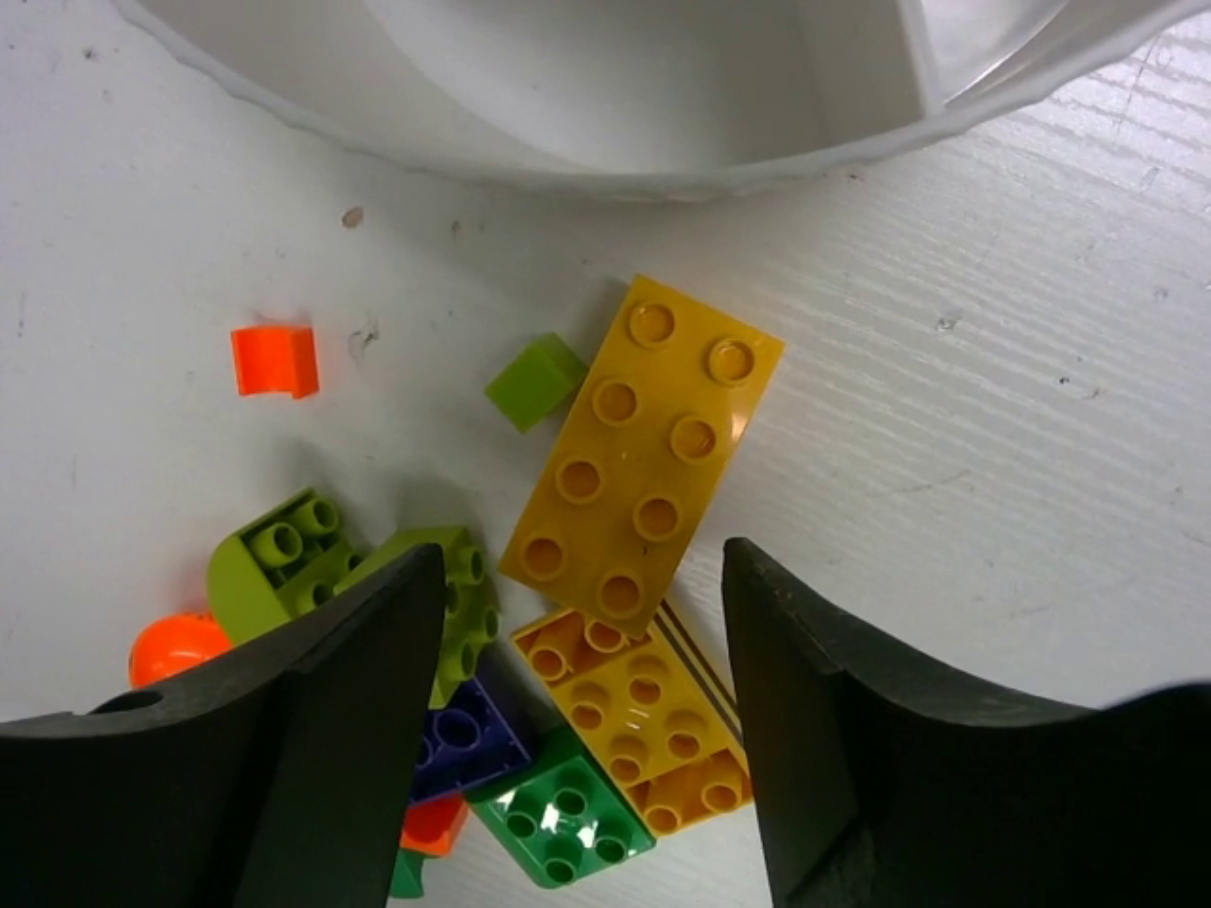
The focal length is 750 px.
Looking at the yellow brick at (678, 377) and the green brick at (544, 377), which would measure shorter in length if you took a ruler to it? the green brick
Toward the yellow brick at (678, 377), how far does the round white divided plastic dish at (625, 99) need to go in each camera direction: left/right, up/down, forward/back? 1.0 cm to the right, 5.6 cm down, 0.6 cm back
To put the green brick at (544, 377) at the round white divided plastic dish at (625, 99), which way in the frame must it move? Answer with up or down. up
